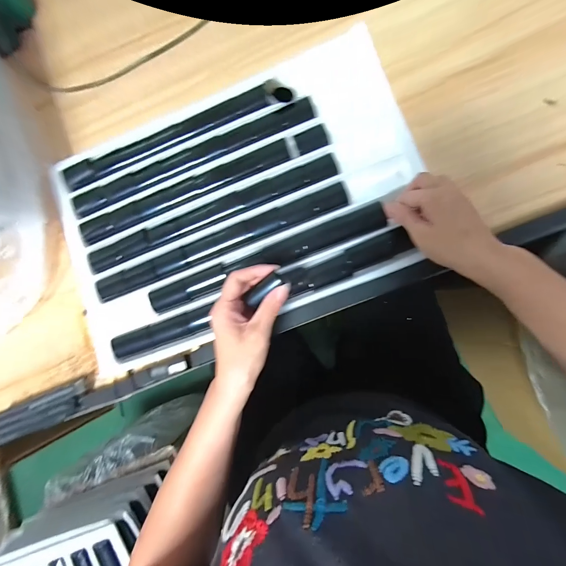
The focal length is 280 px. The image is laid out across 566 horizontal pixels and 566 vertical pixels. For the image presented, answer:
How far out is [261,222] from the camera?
0.389 metres

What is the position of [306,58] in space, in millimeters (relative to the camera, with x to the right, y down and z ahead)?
(34, -325, 408)

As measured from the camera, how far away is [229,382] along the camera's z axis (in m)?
0.292

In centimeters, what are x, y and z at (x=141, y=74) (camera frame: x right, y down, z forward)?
(-22.1, -32.6, 44.0)

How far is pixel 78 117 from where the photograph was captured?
42.2cm

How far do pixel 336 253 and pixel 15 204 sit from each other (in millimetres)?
444

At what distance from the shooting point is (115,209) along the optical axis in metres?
0.415

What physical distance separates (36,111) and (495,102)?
2.255ft

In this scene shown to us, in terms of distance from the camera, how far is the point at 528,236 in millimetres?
359

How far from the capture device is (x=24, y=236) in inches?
15.83

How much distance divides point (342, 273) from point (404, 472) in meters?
0.223

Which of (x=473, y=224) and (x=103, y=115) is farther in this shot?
(x=103, y=115)

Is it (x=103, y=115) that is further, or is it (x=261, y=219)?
(x=103, y=115)

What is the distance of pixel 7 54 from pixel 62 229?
33.4cm

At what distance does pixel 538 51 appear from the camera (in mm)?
374

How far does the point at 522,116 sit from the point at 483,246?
9.73 inches

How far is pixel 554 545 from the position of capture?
163 mm

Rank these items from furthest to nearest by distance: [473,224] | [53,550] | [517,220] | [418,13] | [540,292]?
[53,550], [418,13], [517,220], [473,224], [540,292]

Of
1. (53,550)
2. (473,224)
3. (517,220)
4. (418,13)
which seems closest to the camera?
(473,224)

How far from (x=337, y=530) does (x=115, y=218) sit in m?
0.445

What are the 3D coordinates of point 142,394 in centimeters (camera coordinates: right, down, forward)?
(-53.9, 43.0, 108.3)

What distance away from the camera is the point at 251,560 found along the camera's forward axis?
0.615 feet

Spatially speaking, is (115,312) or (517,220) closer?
(517,220)
